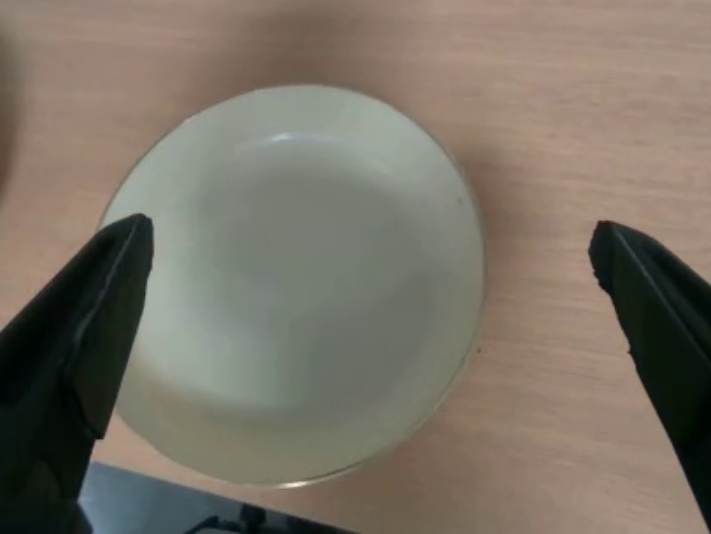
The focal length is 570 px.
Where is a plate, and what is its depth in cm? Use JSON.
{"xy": [302, 323], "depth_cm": 21.0}
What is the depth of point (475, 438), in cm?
18.6
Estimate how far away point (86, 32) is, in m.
0.285
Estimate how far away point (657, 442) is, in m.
0.177
